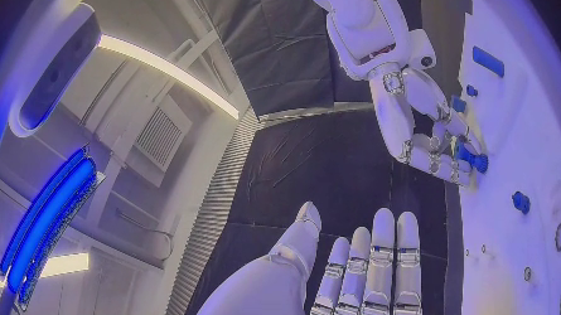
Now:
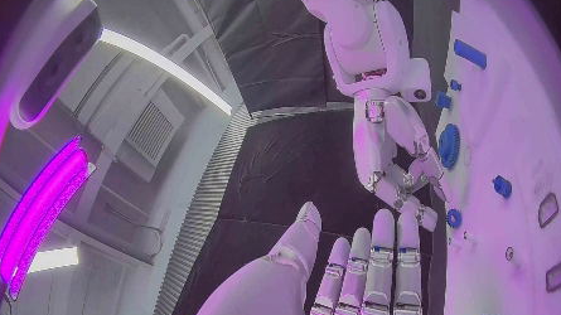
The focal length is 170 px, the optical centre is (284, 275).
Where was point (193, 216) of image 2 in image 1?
[203, 220]
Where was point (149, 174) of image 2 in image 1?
[158, 179]
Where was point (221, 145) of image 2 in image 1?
[229, 149]
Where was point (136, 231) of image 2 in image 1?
[147, 235]
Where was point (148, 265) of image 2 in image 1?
[158, 269]
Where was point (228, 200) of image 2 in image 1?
[238, 205]
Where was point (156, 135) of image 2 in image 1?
[165, 141]
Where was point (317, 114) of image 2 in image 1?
[324, 115]
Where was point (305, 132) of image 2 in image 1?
[313, 135]
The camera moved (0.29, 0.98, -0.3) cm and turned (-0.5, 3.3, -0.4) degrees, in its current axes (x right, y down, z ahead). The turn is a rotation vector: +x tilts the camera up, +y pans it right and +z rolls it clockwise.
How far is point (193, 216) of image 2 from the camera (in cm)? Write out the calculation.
Match in image 1: (203, 220)
Lens distortion: too large to triangulate
Depth: about 134.1 cm
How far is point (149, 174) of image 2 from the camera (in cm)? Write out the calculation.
Match in image 1: (158, 179)
Lens distortion: too large to triangulate
Depth: about 144.1 cm
